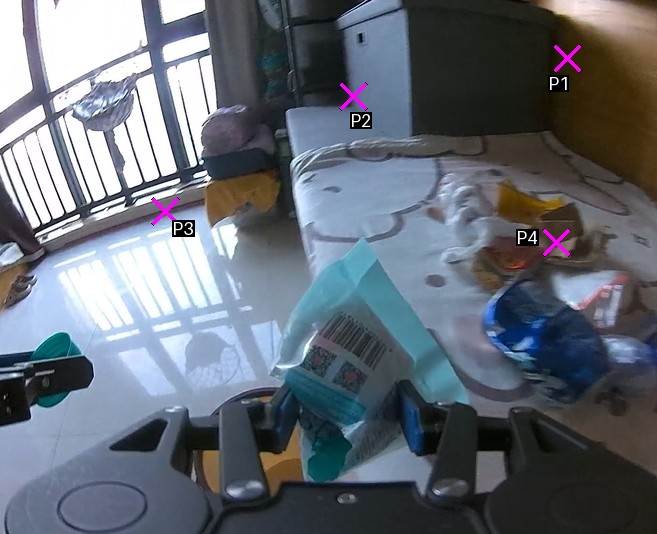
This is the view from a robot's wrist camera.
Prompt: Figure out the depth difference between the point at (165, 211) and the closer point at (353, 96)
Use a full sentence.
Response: Compared with the point at (353, 96), the point at (165, 211) is farther from the lens by 96 centimeters.

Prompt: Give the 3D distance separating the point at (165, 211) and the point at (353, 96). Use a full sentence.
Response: The distance from the point at (165, 211) to the point at (353, 96) is 151 centimeters.

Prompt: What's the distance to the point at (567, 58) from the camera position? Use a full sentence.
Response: Looking through the camera, the point at (567, 58) is about 54 centimeters away.

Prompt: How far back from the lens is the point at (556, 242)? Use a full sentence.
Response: In this image, the depth of the point at (556, 242) is roughly 31 centimeters.

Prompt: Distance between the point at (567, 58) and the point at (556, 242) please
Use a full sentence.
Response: The real-world distance between the point at (567, 58) and the point at (556, 242) is approximately 58 centimeters.

